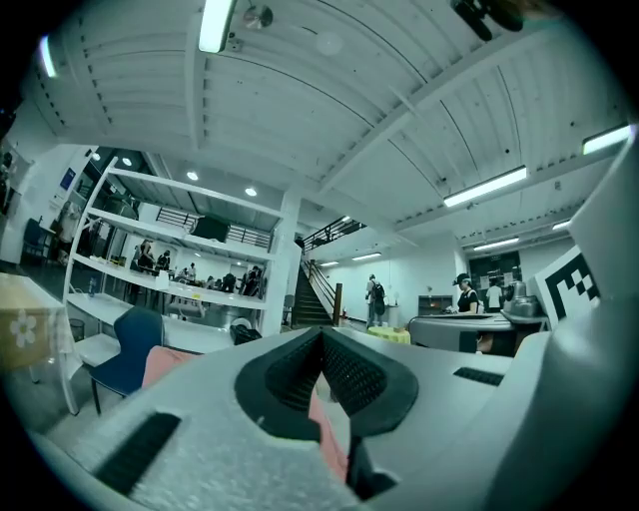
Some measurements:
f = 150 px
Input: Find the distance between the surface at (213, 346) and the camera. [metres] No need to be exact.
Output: around 0.93 metres
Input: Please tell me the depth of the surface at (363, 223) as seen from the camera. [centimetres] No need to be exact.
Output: around 283 centimetres
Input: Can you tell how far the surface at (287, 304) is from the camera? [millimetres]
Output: around 3052 millimetres
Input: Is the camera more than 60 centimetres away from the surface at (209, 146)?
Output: yes
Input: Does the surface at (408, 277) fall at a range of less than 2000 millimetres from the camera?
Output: no
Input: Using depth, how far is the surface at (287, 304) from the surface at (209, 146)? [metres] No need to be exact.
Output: around 3.09 metres
